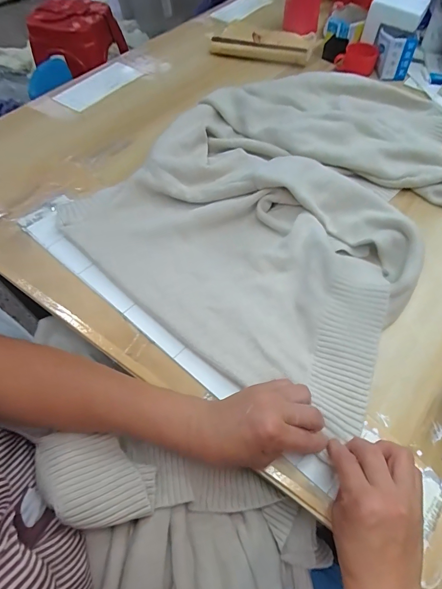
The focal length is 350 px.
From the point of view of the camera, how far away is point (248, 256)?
48.7 centimetres

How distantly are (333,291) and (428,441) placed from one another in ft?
0.632

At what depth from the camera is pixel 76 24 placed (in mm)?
1658

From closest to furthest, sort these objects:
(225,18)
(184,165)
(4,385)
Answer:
(4,385) < (184,165) < (225,18)

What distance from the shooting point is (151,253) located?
49.9 centimetres

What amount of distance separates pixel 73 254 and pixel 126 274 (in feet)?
0.282

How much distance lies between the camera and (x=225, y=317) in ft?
1.421

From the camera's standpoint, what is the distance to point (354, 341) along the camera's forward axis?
39.3 centimetres

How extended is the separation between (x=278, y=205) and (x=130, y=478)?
0.392 meters

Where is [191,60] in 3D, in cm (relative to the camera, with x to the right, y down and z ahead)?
(-5.6, -48.6, 79.1)

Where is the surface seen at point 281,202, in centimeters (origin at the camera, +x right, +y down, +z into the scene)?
(8.7, -12.9, 50.5)

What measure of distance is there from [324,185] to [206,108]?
27.4cm

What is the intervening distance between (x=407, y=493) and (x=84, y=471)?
28.7 centimetres

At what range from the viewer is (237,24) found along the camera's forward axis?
0.913m

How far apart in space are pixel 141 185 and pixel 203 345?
282 millimetres

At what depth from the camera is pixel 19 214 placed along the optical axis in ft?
1.843

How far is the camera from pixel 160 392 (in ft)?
1.141

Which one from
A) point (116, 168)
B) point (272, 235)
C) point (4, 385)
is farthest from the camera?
point (116, 168)

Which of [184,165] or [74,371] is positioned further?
[184,165]

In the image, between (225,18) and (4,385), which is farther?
(225,18)

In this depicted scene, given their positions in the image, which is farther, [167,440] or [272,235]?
[272,235]

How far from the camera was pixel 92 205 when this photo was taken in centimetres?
54.9

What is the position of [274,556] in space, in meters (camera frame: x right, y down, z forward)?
(0.058, 0.284, 0.356)
